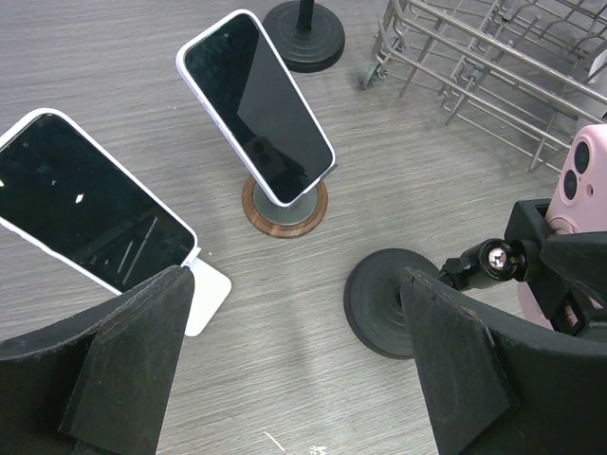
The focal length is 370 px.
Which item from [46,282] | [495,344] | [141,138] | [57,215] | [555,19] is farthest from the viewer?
[555,19]

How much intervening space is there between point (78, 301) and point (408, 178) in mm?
372

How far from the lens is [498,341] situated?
0.250 feet

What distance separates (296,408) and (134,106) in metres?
0.375

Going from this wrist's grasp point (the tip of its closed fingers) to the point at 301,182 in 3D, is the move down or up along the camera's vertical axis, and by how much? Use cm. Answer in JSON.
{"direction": "up", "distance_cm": 6.0}

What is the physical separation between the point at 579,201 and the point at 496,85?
0.381 m

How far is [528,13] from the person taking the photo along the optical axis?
54.6 cm

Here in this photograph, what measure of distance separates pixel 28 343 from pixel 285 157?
26.4 cm

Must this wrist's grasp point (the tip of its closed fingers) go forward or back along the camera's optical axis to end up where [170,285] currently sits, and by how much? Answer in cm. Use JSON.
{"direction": "back", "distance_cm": 2.4}

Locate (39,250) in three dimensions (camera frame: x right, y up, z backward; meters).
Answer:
(-0.264, -0.021, -0.367)

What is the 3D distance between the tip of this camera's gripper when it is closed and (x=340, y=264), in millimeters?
248

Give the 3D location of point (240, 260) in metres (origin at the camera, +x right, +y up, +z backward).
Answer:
(-0.066, -0.032, -0.385)

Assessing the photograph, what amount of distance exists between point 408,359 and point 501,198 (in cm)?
22.4

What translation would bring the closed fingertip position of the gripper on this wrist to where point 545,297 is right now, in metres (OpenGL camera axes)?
(0.133, -0.018, -0.049)

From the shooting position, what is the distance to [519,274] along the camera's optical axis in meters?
0.201

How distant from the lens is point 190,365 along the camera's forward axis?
34.6 centimetres

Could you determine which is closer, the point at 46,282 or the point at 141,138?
the point at 46,282

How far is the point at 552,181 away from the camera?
0.456 meters

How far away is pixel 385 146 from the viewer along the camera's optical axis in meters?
0.449

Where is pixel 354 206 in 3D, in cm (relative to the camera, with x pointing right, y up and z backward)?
(5.6, 2.6, -41.8)

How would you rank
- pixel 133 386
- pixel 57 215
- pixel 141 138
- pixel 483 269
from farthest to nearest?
1. pixel 141 138
2. pixel 57 215
3. pixel 483 269
4. pixel 133 386

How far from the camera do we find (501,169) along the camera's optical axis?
45.4 cm

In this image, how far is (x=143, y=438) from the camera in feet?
0.343

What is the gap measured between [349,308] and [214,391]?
14.8cm

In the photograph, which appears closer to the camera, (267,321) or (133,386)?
(133,386)

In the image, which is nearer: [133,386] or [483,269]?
[133,386]

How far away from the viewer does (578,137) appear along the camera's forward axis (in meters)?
0.184
